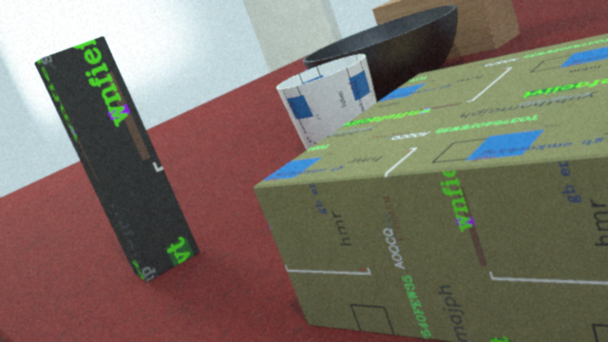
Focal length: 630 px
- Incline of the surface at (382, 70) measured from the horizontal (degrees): 61°
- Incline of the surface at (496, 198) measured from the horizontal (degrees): 90°
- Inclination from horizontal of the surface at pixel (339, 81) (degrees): 86°
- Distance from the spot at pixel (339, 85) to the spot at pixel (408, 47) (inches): 5 inches
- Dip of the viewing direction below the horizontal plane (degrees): 15°
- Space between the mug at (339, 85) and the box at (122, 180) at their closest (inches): 6 inches
